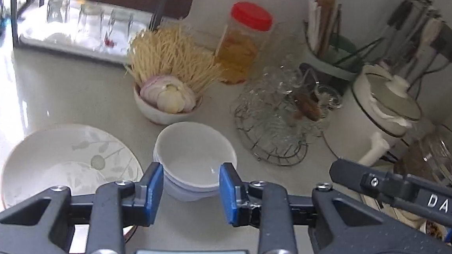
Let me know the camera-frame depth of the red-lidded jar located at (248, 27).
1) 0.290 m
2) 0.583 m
2
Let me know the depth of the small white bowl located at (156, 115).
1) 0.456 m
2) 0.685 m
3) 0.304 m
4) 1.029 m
1
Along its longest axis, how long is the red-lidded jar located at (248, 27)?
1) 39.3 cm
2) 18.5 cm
2
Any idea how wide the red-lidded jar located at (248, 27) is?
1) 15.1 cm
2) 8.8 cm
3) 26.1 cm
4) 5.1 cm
2
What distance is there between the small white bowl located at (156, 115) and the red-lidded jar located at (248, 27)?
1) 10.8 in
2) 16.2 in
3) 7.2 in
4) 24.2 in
1
